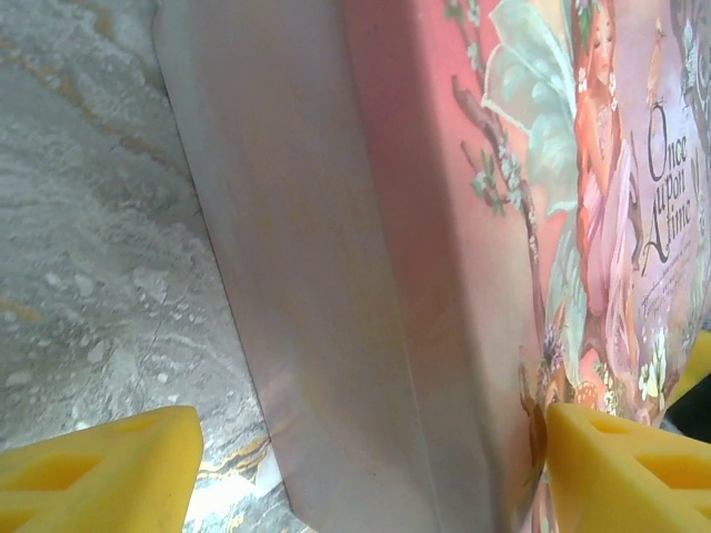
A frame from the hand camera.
point (159, 499) depth estimate	77 mm
closest between point (466, 182) and point (271, 426)	point (466, 182)
depth to point (493, 130)	69 mm
